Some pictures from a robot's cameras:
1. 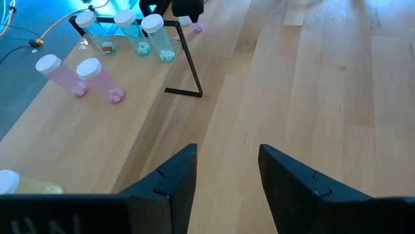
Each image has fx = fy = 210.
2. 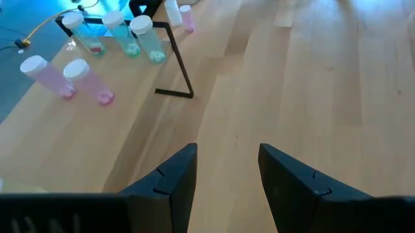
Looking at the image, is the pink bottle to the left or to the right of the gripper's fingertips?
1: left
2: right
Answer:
1: left
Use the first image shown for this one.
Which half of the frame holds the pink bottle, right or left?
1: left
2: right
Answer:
1: left
